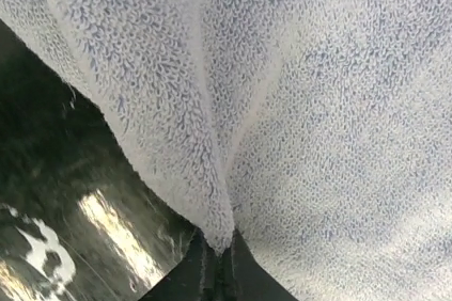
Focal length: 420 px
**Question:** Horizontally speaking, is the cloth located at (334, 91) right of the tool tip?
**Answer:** yes

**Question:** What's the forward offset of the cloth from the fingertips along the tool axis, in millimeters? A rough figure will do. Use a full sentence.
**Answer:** Depth-wise, along the approach, the cloth lies in front of the fingers by 23 millimeters.

